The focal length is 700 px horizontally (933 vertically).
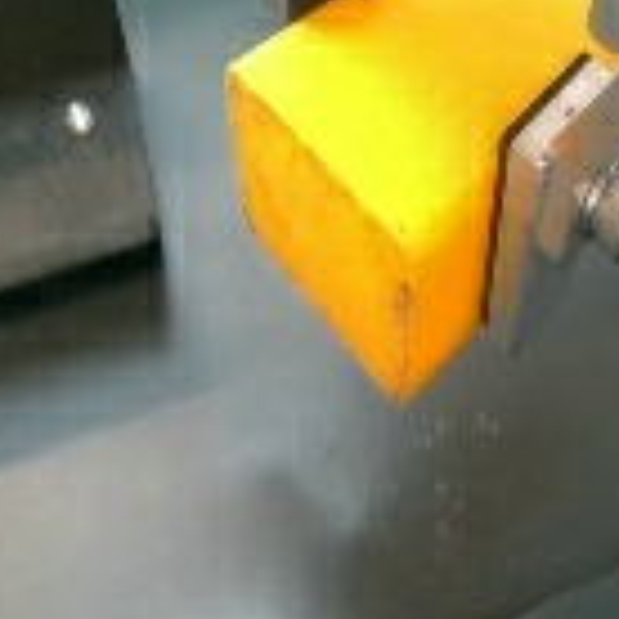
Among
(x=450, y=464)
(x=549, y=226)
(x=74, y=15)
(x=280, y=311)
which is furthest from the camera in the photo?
(x=74, y=15)

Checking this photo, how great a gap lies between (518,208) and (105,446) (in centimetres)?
16.6

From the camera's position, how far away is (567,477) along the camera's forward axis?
0.22 m

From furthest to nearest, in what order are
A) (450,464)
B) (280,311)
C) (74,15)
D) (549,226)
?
(74,15) → (280,311) → (450,464) → (549,226)

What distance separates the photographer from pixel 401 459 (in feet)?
0.75

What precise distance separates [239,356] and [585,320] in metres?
0.12

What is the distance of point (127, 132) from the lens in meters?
0.29

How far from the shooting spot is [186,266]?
0.27 metres

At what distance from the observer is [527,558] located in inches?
8.29

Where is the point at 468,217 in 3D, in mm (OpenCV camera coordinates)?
(27, -12, 119)

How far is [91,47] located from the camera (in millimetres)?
300

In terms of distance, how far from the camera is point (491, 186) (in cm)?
12.0

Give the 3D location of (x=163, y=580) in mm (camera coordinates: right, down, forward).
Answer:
(-44, 62, 216)

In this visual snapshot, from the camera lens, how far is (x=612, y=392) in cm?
23.4

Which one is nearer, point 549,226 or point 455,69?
point 549,226

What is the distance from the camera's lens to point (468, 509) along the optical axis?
219mm

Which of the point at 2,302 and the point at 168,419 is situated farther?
the point at 2,302

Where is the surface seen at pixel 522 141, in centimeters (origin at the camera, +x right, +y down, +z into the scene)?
(3.5, -2.1, 11.3)

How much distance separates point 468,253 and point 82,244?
147 millimetres

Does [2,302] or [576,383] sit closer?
[576,383]

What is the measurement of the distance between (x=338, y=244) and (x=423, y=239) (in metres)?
0.02

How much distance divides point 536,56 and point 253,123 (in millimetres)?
56

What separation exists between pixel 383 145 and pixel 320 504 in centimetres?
12.1
